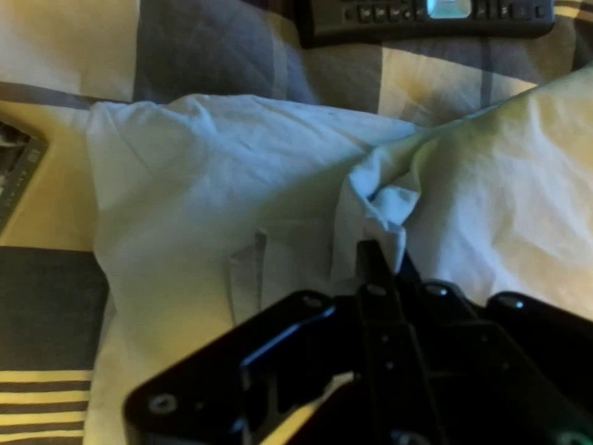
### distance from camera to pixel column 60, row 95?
228 millimetres

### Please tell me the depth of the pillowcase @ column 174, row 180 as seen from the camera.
200 millimetres

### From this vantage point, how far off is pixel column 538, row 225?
207 millimetres

